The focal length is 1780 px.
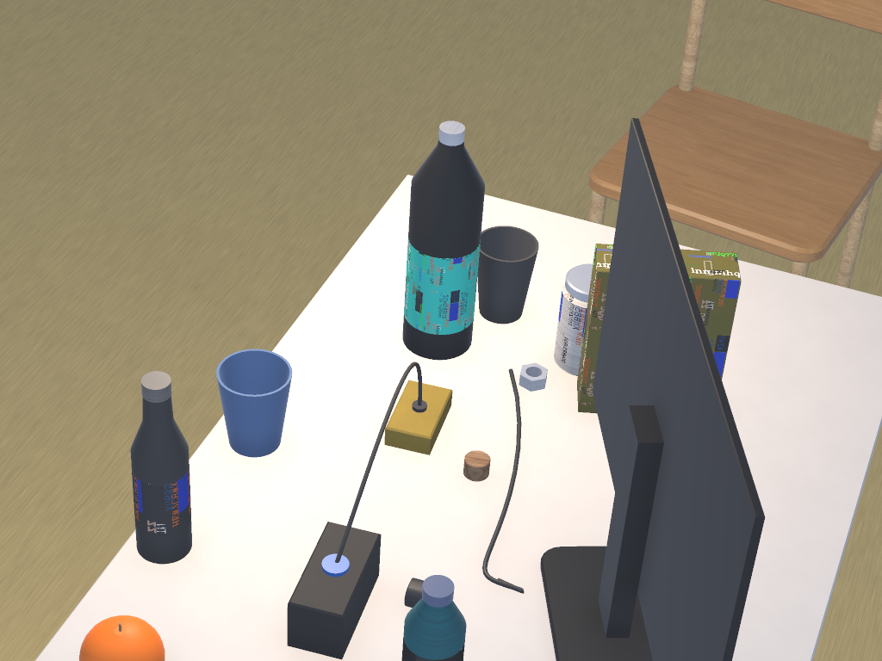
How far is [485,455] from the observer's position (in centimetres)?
205.4

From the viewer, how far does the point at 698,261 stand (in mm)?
2061

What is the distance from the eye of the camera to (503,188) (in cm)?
394.2

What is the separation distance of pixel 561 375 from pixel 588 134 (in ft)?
6.585

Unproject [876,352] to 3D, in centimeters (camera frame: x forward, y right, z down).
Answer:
(229.2, 56.0, 2.8)

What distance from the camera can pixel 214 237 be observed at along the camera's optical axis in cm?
373.1

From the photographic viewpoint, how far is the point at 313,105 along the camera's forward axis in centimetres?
418.1

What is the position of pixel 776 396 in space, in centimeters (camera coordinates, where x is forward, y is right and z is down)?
(220.8, 41.6, 8.2)

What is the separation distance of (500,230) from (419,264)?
0.173m

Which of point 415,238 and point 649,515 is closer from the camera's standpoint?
point 649,515

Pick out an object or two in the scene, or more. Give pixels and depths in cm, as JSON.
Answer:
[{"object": "nut", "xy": [533, 377], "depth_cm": 218.3}]

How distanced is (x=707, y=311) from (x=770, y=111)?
1.393m

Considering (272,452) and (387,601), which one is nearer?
(387,601)

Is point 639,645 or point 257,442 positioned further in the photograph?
point 257,442

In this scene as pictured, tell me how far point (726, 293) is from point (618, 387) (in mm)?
208

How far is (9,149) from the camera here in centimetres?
395.4

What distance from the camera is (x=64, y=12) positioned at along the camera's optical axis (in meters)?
4.471

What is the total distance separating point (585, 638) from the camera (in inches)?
73.05
